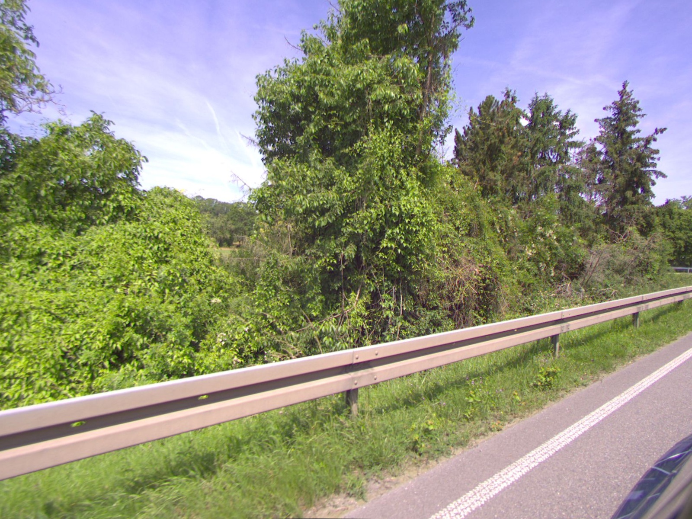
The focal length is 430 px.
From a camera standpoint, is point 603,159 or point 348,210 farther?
point 603,159

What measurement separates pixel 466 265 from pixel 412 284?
1.43 m

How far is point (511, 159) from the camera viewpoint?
71.4 feet

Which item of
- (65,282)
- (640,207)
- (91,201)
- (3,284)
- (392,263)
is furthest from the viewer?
(640,207)

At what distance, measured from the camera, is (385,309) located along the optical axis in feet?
29.6

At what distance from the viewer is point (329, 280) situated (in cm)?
827

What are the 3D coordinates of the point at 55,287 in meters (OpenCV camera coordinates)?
(-4.47, 0.42, 6.36)

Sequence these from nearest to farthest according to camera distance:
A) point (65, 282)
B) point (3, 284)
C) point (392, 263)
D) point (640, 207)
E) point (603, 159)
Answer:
point (3, 284), point (65, 282), point (392, 263), point (640, 207), point (603, 159)

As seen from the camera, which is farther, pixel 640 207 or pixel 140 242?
pixel 640 207

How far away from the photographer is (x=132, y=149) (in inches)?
294

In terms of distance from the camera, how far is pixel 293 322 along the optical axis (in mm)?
8312

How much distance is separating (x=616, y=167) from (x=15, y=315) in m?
32.6

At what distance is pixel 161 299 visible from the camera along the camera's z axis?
22.2 ft

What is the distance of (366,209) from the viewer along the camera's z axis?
301 inches

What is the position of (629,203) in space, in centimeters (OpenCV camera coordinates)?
(1606, -309, 2543)

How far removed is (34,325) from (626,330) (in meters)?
10.2

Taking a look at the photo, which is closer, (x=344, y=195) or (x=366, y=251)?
(x=344, y=195)

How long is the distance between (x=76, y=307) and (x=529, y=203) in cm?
2213

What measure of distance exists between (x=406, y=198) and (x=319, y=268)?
208 cm

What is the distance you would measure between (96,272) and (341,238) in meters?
4.05

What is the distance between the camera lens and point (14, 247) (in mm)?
6283

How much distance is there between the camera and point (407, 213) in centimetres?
827

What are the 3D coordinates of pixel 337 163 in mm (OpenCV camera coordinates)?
(-161, -1723, 8009)
